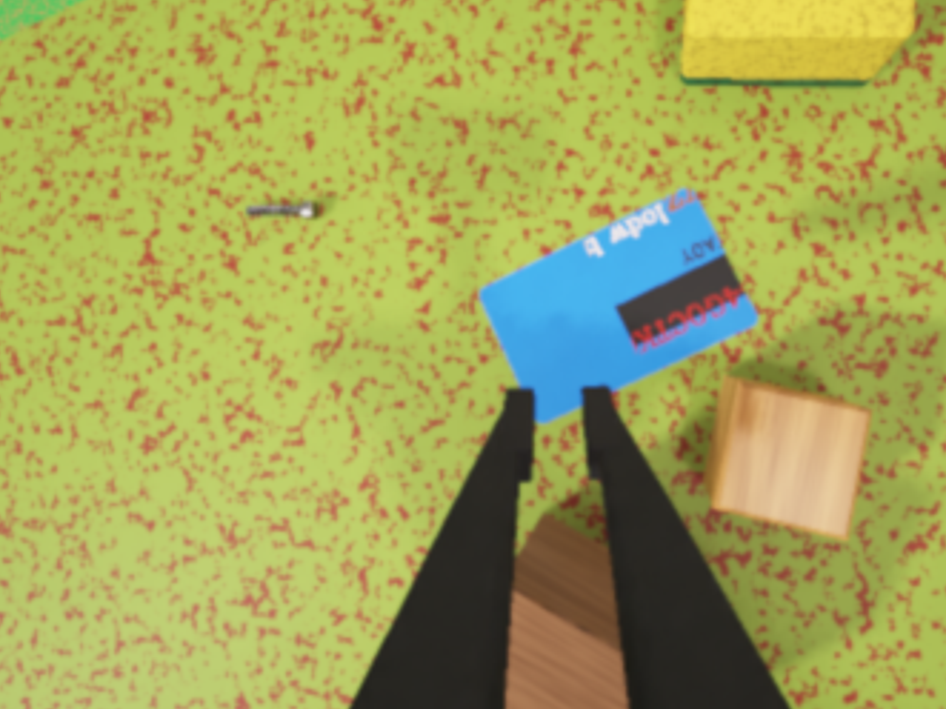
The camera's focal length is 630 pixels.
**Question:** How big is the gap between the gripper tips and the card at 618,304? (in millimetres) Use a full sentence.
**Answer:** The separation between the fingertips and the card at 618,304 measures 81 millimetres.

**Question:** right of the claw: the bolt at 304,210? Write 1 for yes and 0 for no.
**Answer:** 0

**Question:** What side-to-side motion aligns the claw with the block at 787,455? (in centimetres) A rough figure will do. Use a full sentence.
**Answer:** The off-center distance of the block at 787,455 from the gripper centerline is 7 centimetres right.

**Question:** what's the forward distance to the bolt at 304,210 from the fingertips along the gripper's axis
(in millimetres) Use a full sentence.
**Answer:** The remaining forward travel before the fingers are even with the bolt at 304,210 is 101 millimetres.

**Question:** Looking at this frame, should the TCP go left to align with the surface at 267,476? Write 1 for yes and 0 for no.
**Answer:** 1

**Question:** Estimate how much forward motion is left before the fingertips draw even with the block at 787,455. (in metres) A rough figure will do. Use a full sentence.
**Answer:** The axial distance from the jaws to the block at 787,455 is 0.02 metres.

